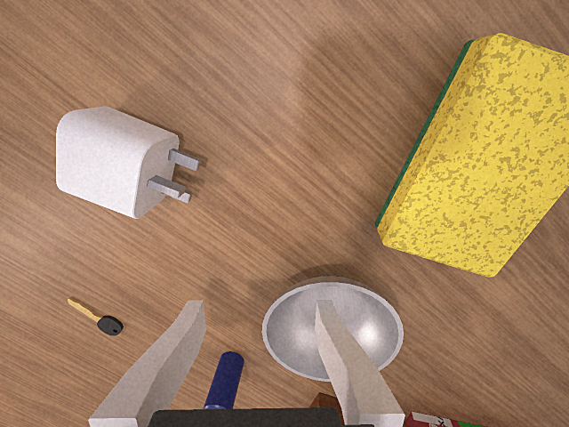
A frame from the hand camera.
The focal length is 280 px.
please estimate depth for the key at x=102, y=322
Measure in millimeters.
238 mm
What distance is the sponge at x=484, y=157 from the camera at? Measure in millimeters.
129 mm
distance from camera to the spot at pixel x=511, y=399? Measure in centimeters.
23.5 cm
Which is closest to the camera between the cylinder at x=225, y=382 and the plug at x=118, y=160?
the plug
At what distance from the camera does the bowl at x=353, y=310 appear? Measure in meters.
0.204 m
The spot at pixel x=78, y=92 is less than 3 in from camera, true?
no
